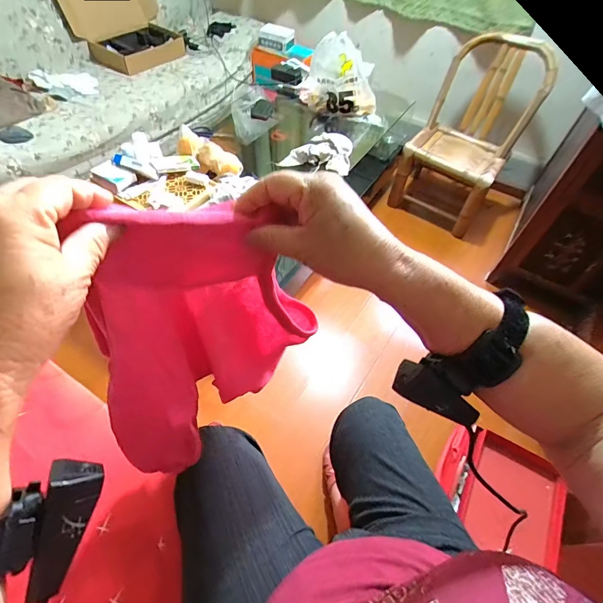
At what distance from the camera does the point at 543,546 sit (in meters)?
0.843

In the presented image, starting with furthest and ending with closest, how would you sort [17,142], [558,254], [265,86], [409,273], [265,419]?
[265,86]
[558,254]
[17,142]
[265,419]
[409,273]

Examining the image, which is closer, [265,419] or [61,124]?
[265,419]

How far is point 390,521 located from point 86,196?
546 millimetres

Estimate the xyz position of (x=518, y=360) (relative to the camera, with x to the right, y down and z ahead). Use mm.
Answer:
(160, 44, 271)

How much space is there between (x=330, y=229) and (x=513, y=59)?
1790 millimetres

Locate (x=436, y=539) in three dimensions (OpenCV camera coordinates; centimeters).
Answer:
(18.2, 32.0, 49.3)

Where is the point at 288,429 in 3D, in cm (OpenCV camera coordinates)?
(-4.5, 42.5, 121.6)

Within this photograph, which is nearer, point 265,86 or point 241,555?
point 241,555

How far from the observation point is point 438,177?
1.893 metres

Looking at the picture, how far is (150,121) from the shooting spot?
1.744 meters

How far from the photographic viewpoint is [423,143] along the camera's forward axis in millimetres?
1754

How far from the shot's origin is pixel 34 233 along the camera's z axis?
0.631 feet

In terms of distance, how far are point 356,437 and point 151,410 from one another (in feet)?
1.295

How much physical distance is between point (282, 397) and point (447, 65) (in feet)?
5.208

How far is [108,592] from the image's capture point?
51.1 cm

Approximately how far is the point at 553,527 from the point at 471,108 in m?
1.615

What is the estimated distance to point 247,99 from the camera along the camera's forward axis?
198.2cm

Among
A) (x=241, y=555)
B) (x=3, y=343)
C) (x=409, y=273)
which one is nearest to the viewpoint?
(x=3, y=343)

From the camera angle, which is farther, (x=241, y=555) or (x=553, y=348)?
(x=241, y=555)

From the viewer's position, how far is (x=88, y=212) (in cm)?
24.1

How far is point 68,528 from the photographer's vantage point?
0.212 meters

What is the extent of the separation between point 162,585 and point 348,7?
2353 mm
